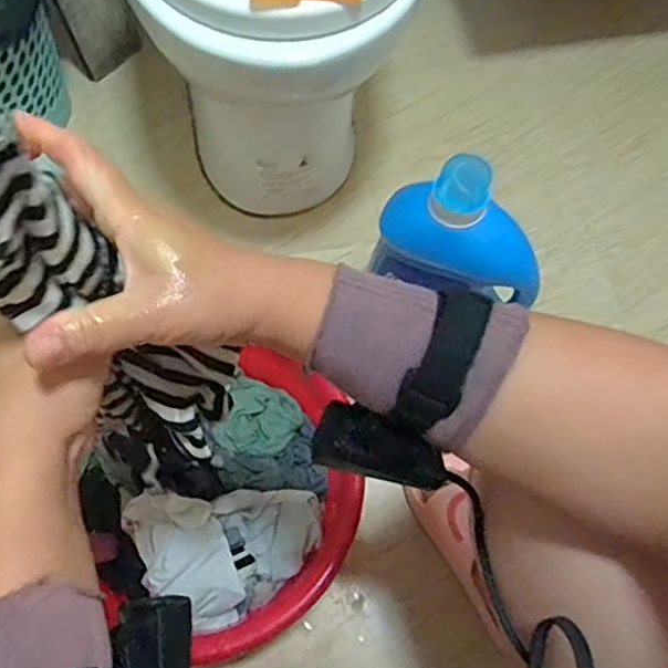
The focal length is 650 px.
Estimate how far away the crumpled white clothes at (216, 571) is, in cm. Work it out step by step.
Opposite edges: (121, 524), (321, 524)
True span ≈ 20.9 cm
Apparent span = 321 - 121 = 200 px
Depth = focal length · true span / apparent span = 650 · 20.9 / 200 = 67.9 cm
